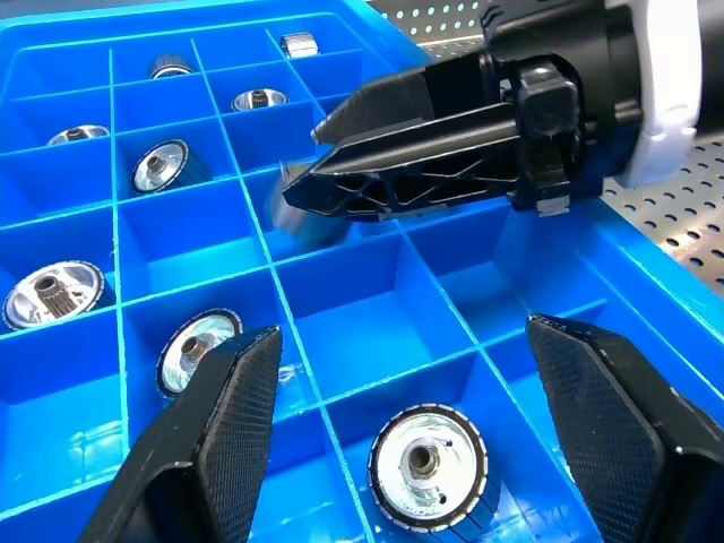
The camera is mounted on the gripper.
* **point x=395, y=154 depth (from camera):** 133 mm
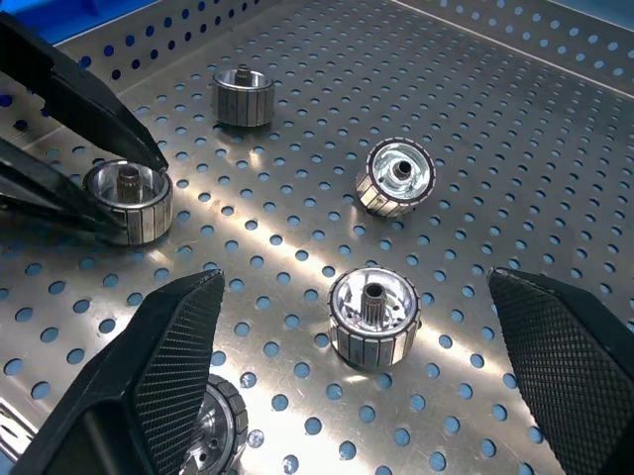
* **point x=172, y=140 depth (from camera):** 244 mm
